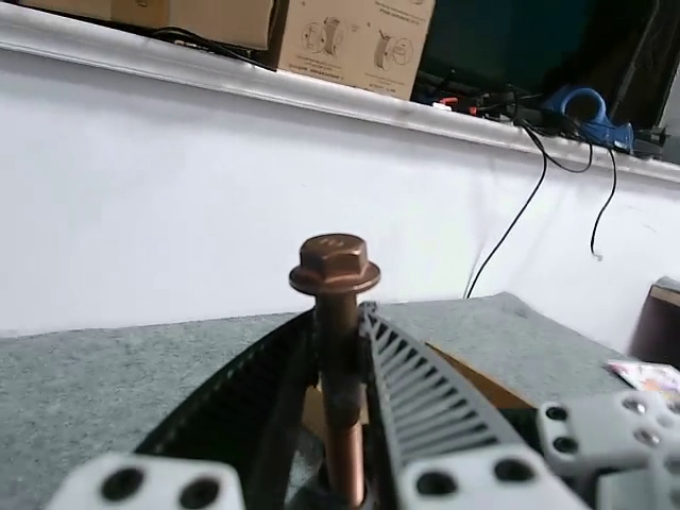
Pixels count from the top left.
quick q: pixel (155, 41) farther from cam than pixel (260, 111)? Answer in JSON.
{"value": false}

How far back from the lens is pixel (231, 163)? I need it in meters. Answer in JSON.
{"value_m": 0.465}

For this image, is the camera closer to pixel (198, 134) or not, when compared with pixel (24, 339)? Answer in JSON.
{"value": false}

